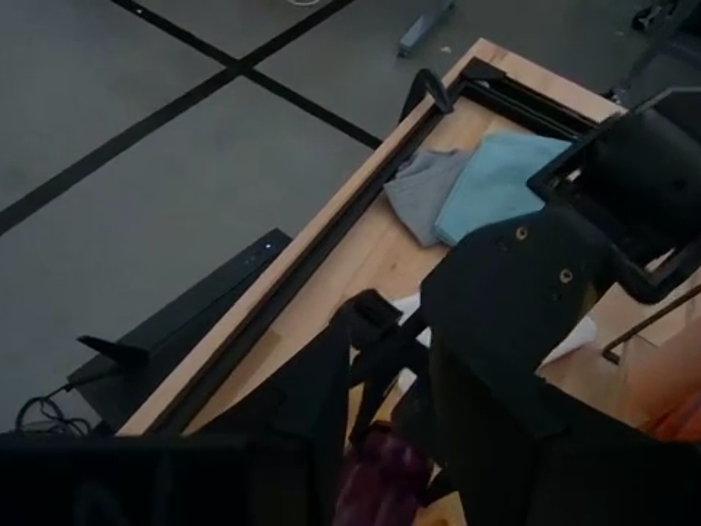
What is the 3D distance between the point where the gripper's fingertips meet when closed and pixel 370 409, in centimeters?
23.4

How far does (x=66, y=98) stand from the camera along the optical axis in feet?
5.885

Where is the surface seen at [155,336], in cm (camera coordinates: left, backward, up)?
(29.6, -71.8, -11.2)

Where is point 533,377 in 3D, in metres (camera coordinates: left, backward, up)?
(-0.030, -0.076, -0.019)

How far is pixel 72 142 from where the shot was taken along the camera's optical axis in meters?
1.675

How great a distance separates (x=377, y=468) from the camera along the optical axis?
31.8 centimetres

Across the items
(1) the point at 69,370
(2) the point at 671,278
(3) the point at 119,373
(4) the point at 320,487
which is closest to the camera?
(4) the point at 320,487

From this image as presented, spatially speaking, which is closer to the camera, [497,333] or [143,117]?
[497,333]

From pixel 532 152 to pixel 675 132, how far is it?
408 mm

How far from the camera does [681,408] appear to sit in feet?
1.153

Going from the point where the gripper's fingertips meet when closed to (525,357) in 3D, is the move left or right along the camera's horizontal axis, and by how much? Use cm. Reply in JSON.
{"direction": "right", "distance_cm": 5.9}

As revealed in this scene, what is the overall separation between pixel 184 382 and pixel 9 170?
1.580 metres

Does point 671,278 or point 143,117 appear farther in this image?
point 143,117

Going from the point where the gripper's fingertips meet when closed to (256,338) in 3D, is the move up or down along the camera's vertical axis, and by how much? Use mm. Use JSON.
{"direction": "down", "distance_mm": 49}

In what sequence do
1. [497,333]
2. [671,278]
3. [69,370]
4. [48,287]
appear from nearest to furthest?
[497,333] < [671,278] < [69,370] < [48,287]

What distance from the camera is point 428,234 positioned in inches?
21.39

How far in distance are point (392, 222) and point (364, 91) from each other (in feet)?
5.739

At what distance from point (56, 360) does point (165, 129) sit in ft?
3.094

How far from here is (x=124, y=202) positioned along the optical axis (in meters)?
1.566

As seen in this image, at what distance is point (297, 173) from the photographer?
1778 millimetres

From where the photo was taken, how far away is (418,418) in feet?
0.817

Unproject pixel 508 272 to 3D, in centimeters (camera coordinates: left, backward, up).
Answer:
(-6.5, -19.2, -0.4)

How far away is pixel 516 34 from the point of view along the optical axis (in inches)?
106.37

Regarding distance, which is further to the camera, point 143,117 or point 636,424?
point 143,117

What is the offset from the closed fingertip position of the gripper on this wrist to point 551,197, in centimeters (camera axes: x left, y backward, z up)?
(-8.9, -12.5, 5.2)

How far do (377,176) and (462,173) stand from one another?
111 mm
